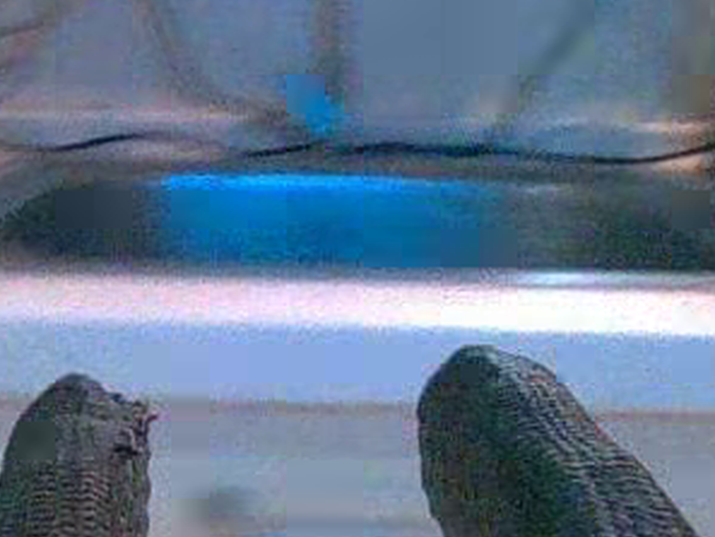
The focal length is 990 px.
depth order the surface at (658, 20) vs the surface at (268, 478) - farther = the surface at (658, 20)
3D dist the surface at (145, 152) to the surface at (646, 343) = 0.55m
direct distance the surface at (706, 92)–the surface at (268, 478) = 0.66m
range the surface at (193, 34) to the surface at (658, 20) = 0.39m
depth at the surface at (706, 92) = 0.90m
